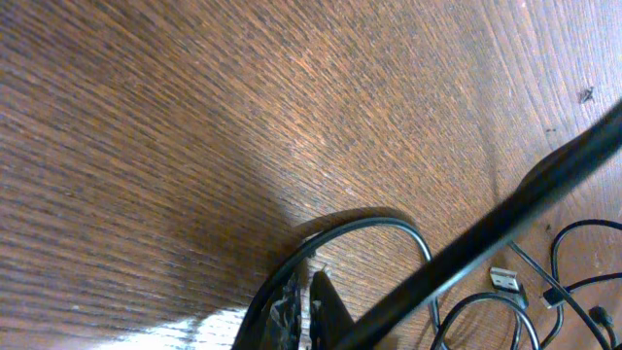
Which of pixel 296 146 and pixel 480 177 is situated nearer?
pixel 296 146

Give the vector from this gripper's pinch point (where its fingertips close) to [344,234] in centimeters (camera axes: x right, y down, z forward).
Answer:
(1.2, -1.4, 0.9)

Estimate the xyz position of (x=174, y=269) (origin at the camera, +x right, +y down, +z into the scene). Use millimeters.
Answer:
(-33, 23, 76)

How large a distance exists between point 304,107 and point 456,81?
0.211 feet

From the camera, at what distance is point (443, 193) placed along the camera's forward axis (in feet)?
0.42

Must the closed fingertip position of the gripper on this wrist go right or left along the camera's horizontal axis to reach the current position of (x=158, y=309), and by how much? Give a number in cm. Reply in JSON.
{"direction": "left", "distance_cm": 3.7}

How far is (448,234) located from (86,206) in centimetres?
13.2

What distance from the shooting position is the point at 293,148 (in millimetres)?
85

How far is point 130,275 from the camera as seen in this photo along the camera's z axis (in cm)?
7.1

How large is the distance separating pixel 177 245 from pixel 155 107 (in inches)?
1.28

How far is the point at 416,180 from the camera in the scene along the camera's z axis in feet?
0.38

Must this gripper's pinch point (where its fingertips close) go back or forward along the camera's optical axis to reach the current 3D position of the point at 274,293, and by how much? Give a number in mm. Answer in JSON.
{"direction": "back", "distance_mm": 19}

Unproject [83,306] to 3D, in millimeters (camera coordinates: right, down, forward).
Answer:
(-50, 28, 68)

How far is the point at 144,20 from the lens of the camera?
0.197 feet

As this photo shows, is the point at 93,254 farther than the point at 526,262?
No

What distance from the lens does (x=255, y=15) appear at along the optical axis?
0.07 metres

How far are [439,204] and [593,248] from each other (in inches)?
9.43

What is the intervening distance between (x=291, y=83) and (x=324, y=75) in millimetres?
10

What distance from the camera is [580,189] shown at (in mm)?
212

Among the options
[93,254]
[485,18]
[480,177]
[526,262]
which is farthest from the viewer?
[526,262]

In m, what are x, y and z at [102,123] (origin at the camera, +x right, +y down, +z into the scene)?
(-0.041, -0.010, 0.061)

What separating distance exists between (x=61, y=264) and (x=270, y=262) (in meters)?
0.05

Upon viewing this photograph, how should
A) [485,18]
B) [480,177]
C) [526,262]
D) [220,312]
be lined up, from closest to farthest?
[220,312] → [485,18] → [480,177] → [526,262]

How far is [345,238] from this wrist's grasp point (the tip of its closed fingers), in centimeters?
2.0

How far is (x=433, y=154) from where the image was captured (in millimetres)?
118

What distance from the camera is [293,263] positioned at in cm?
9.4

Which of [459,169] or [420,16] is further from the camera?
[459,169]
